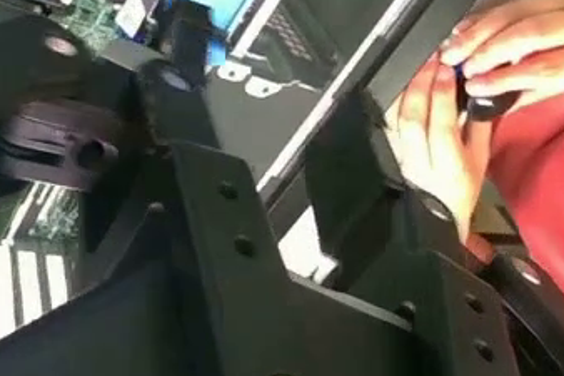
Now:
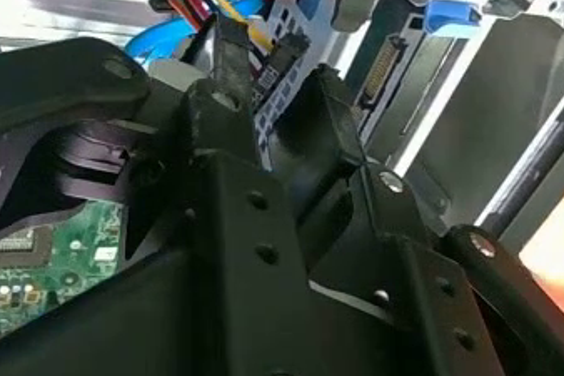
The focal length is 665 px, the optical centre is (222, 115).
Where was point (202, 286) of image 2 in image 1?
on the gripper
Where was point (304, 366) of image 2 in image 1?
on the gripper
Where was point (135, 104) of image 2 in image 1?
moved
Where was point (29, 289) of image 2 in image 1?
out of view
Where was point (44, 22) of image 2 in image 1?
out of view
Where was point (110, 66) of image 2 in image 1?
on the gripper
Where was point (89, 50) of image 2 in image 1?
on the gripper
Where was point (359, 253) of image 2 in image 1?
on the gripper
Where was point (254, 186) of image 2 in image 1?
on the gripper
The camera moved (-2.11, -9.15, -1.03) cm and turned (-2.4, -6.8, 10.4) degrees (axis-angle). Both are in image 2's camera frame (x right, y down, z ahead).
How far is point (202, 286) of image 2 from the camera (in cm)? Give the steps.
Match in image 1: it moves with the camera, so can't triangulate
Estimated depth ≈ 7.8 cm
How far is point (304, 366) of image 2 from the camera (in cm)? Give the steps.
Match in image 1: it moves with the camera, so can't triangulate
Estimated depth ≈ 6.8 cm
